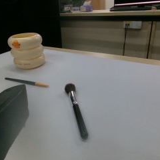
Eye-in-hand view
Query: Tell me how far into the scene the black-handled makeup brush located at (76, 110) sits, measured from the camera.
Result: 25.9 centimetres
Query: Compute the depth of the cream ribbed cup located at (25, 50) in camera coordinates.
Result: 43.7 centimetres
Query: Which is the more distant of pixel (152, 147) and pixel (121, 29)?
Result: Pixel (121, 29)
Query: the camera and pixel (31, 91) more than 20 centimetres apart?
Result: Yes
Query: Checking: how far is the cream ribbed cup located at (25, 50) from the black-handled makeup brush located at (76, 110)?
Result: 27.6 centimetres
